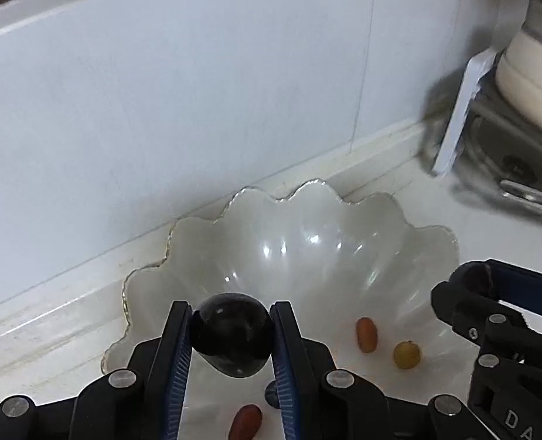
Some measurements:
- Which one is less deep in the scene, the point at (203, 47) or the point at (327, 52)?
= point at (203, 47)
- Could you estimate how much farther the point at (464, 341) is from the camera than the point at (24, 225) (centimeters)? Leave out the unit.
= 4.5
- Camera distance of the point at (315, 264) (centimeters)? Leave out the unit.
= 31.6
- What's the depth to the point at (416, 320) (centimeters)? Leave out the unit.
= 28.0
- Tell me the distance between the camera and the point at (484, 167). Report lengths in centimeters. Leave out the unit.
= 38.0
